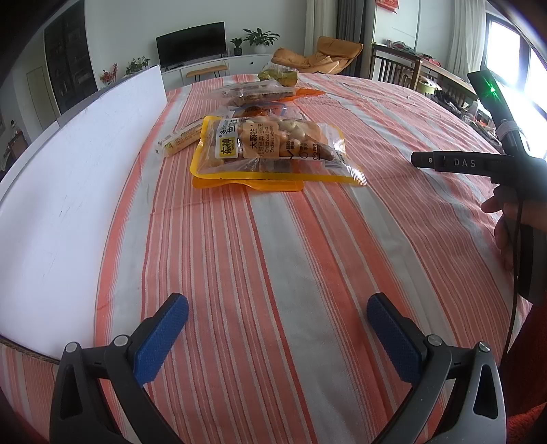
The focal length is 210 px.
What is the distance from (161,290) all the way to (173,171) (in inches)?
5.00

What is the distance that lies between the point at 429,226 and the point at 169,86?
293.3 cm

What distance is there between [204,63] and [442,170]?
110.83 inches

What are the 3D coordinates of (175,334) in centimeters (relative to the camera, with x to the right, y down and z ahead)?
(-5.1, 5.0, 8.8)

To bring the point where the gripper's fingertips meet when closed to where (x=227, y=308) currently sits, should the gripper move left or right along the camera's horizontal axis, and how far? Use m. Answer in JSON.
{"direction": "left", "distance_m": 0.027}

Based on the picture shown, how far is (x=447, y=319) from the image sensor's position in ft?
0.32

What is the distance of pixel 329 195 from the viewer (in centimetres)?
16.3

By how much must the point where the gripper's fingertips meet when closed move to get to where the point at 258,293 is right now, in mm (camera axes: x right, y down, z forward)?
(-10, -2, -14)

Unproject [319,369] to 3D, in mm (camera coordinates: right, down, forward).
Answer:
(22, 68, 91)

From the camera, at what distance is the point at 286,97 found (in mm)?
233

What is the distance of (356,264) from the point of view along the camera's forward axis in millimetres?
127

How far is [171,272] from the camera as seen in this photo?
0.12 m

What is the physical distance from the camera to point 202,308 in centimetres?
11.0

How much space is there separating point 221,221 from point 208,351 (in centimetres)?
8.9

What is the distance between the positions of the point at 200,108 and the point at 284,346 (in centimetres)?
37.2

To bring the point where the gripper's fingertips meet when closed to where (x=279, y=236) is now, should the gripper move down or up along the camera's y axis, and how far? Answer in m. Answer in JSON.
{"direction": "up", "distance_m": 0.034}

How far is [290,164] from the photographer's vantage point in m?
0.17

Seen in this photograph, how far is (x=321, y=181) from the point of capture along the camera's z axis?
17.3cm

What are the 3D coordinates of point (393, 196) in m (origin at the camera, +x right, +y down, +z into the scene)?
(0.104, -0.035, 0.165)

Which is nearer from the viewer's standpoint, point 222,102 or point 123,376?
point 123,376

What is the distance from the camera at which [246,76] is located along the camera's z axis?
429 millimetres

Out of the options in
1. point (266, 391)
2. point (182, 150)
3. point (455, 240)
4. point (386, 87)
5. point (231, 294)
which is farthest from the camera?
point (386, 87)

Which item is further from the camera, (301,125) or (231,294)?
(301,125)

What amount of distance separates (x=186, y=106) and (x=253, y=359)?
41.4cm

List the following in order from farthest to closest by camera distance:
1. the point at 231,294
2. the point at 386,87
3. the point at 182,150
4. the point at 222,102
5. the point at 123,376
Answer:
the point at 386,87
the point at 222,102
the point at 182,150
the point at 231,294
the point at 123,376

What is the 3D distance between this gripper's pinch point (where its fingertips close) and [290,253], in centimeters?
2.5
